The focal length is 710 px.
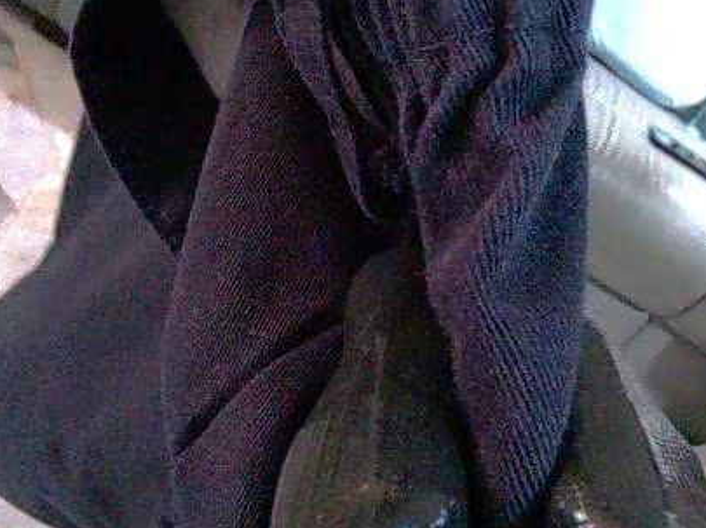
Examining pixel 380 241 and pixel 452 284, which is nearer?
pixel 452 284

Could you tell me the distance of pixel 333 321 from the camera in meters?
0.096

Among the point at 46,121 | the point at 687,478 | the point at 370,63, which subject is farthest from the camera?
the point at 46,121

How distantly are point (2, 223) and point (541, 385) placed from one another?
971 millimetres

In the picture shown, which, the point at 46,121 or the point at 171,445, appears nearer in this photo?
the point at 171,445

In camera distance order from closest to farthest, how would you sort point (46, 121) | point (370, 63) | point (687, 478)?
point (687, 478) → point (370, 63) → point (46, 121)

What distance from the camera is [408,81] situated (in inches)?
2.91

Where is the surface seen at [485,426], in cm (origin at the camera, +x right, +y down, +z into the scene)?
(1.1, 1.4, 6.0)

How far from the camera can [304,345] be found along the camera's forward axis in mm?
94

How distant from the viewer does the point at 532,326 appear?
6.0 centimetres

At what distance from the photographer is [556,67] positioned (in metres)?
0.063

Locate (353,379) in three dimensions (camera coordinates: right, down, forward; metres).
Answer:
(0.000, 0.011, 0.066)

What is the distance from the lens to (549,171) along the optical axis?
2.44 inches

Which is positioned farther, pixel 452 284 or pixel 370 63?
pixel 370 63

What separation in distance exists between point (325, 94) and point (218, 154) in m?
0.020

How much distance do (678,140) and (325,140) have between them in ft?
3.943

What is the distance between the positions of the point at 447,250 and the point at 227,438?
42 millimetres

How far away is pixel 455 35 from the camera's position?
6.5 centimetres

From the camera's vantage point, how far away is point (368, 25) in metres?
0.082

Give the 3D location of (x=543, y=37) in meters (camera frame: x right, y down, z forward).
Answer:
(0.017, -0.021, 0.062)

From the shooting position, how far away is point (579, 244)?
6.3cm

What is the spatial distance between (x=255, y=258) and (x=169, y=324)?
0.018 m

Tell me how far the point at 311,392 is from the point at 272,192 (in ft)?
0.096
